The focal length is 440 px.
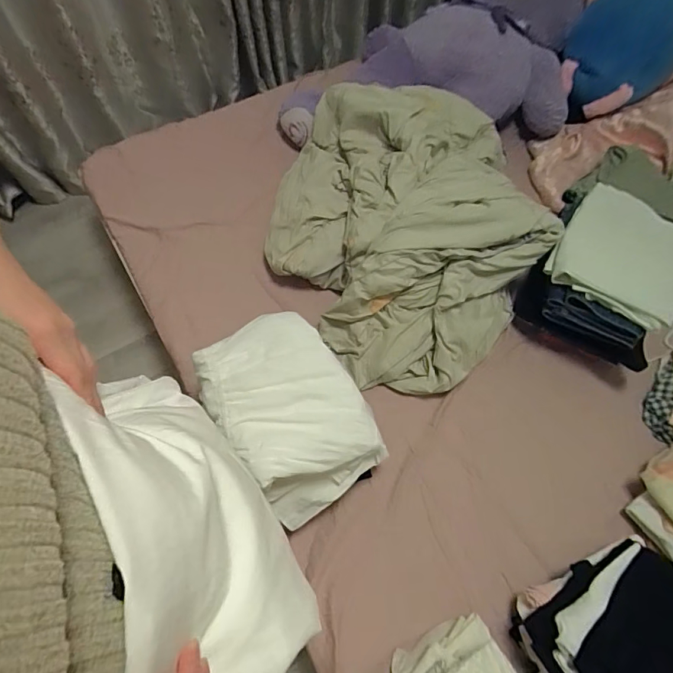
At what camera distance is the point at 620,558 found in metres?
0.758

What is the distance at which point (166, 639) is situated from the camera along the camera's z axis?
238 millimetres

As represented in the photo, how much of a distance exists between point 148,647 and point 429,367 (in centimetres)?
85.3

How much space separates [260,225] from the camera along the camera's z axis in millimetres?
1173

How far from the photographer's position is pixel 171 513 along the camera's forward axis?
27.4 cm

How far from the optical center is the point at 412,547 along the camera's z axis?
3.024ft

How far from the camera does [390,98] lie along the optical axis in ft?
3.561

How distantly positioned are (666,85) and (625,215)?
692 mm

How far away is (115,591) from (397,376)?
2.697ft

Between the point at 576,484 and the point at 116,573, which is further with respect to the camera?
the point at 576,484

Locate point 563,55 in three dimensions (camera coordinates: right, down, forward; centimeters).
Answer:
(73.0, -90.2, 140.0)

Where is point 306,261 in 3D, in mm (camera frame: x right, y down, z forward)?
(-74, -183, 1065)

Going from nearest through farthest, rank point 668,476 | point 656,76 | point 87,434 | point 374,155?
point 87,434 → point 668,476 → point 374,155 → point 656,76

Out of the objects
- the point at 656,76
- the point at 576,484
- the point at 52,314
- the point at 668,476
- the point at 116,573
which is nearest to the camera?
the point at 116,573

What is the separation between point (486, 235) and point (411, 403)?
0.403 m

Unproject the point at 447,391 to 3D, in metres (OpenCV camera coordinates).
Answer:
(0.252, 0.126, 0.993)

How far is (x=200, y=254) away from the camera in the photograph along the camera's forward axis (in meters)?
1.148

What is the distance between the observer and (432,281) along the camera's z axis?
962 millimetres

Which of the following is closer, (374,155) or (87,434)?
(87,434)

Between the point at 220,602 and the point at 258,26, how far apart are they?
169.9cm

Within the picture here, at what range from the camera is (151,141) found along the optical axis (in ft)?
4.345

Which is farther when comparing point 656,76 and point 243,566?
point 656,76

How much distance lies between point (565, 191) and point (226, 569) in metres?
1.318
